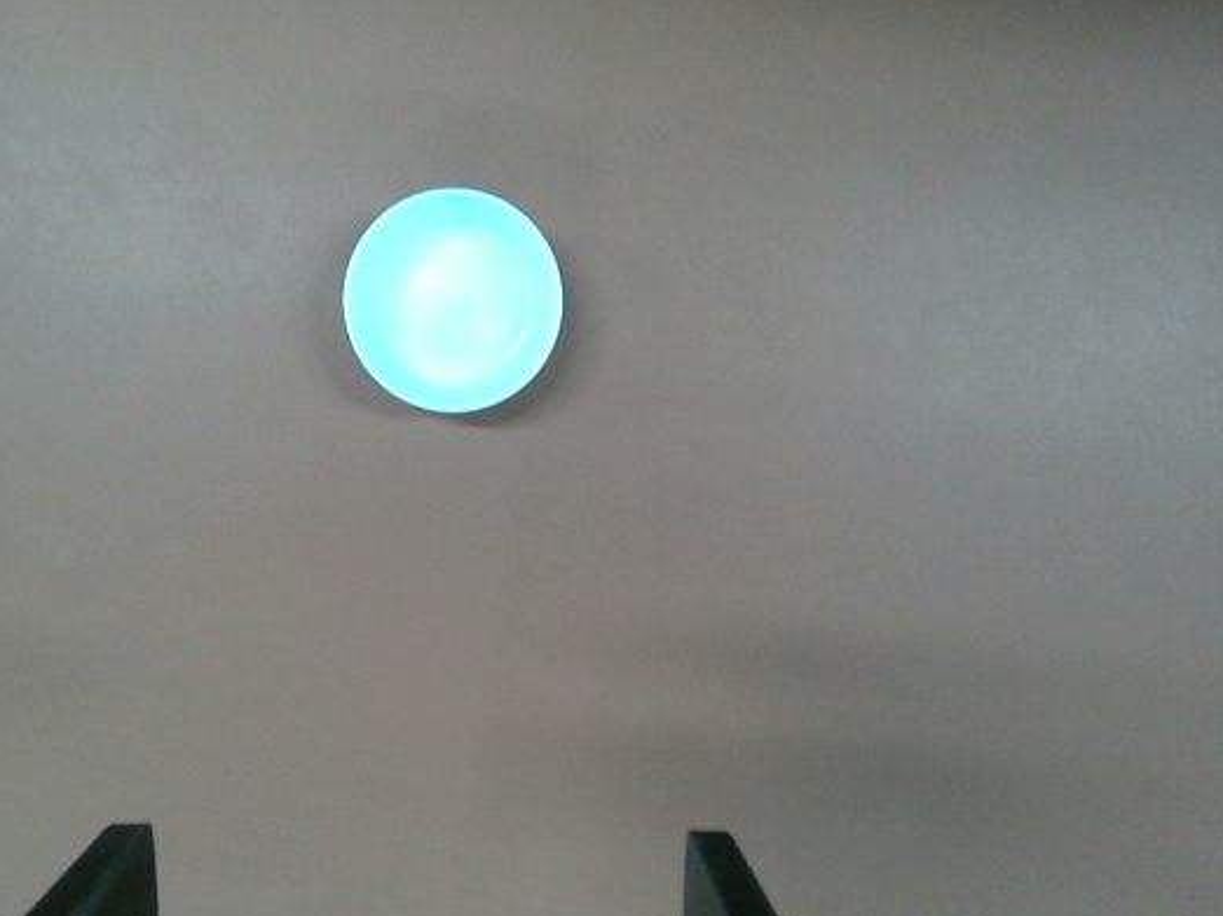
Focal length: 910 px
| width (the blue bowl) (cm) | 12.4 |
